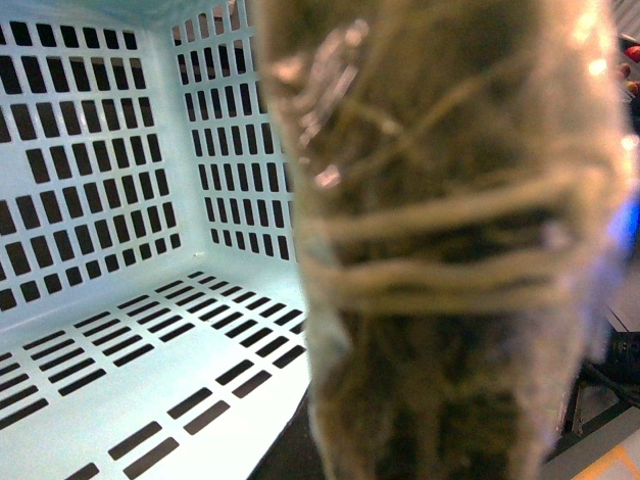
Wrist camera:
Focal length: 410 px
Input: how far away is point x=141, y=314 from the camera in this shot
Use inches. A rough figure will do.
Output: Approx. 12 in.
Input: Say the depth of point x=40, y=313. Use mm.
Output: Approx. 286 mm.
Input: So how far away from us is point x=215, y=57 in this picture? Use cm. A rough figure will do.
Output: Approx. 30 cm.
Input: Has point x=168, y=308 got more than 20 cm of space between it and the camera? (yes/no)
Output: Yes.
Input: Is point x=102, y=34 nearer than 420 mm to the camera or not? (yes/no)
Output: Yes.
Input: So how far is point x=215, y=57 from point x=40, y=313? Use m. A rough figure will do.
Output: Approx. 0.22 m.
